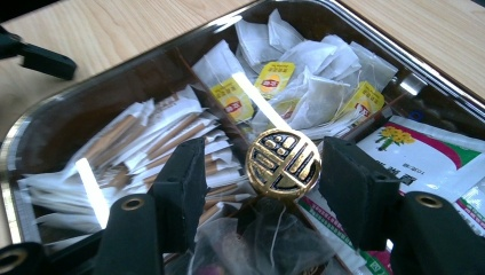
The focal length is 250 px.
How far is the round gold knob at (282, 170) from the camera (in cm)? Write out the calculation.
Actual span: about 2.6 cm
Endpoints: (278, 197), (289, 129)
Span in pixels = sqrt((289 - 278)^2 + (197 - 129)^2) = 69 px
Depth = focal length * actual span / span in pixels = 250 * 2.6 / 69 = 9.4 cm
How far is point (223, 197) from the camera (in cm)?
13.4
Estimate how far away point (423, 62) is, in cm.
16.1
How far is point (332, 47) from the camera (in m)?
0.178
